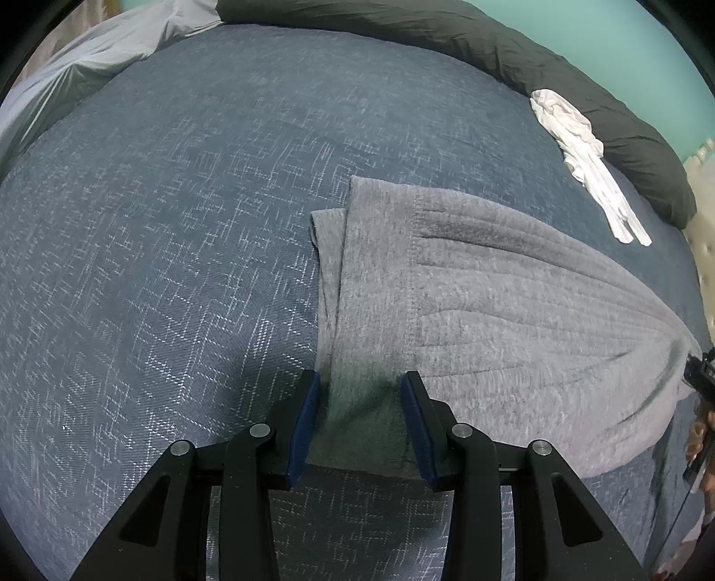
1. Which is nearer to the camera, would you say: the surface at (270, 463) or the surface at (334, 318)?
(A) the surface at (270, 463)
(B) the surface at (334, 318)
(A)
2. Find the distance between the surface at (544, 370) and the camera.
(A) 14.0 centimeters
(B) 28.4 centimeters
(C) 6.9 centimeters
(A)
3. How long would a straight line from the surface at (544, 370) to the surface at (334, 318) be?
(A) 8.0 centimeters
(B) 22.0 centimeters
(C) 13.3 centimeters
(D) 36.5 centimeters
(C)
4. The surface at (144, 372) from the surface at (360, 195), distance?
(A) 15.9 centimeters
(B) 7.3 centimeters
(A)
5. The surface at (144, 372) — depth?
(A) 10.8 centimeters
(B) 17.8 centimeters
(A)
6. Tell me the distance between the camera and the surface at (537, 414).
(A) 21.1 centimeters
(B) 12.7 centimeters
(C) 58.3 centimeters
(D) 35.1 centimeters
(B)
7. Can you estimate how far the surface at (270, 463) is from the surface at (498, 422)?
(A) 29.5 centimeters
(B) 18.4 centimeters
(C) 11.5 centimeters
(D) 47.3 centimeters
(C)
8. What is the depth value of the surface at (360, 195)?
(A) 15.7 centimeters
(B) 6.1 centimeters
(C) 9.8 centimeters
(D) 3.8 centimeters
(A)
